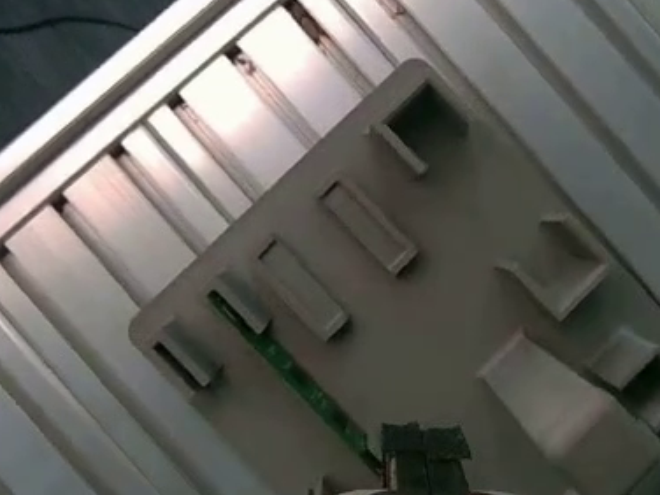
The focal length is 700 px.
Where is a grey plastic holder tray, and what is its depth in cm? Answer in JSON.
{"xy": [418, 264], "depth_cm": 35.5}
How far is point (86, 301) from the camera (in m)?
0.36
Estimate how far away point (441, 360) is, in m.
0.35
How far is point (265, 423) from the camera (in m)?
0.35
